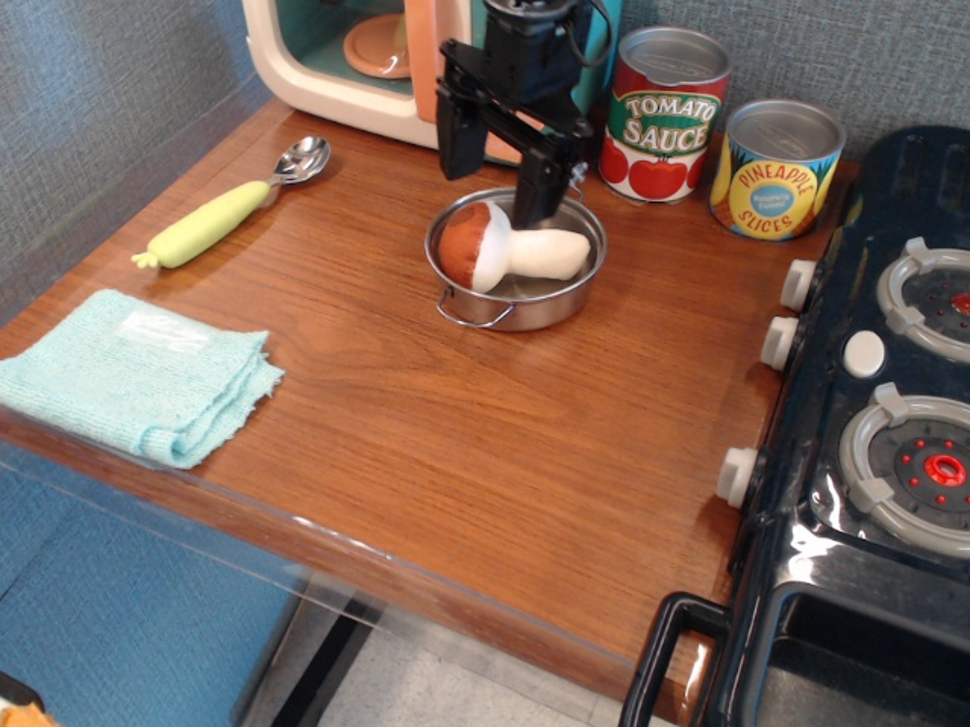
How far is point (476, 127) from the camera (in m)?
0.499
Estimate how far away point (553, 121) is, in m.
0.436
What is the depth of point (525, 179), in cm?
45.7
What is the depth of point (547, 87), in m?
0.452
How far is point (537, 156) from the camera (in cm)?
44.4
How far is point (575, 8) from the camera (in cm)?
43.1
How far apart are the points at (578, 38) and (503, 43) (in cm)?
3.9
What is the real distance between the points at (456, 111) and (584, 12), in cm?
8.3
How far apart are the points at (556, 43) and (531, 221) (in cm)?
8.8
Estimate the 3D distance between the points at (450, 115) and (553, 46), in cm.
7.0
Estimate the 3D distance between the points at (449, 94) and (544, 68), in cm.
5.8
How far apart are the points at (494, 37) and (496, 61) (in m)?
0.011
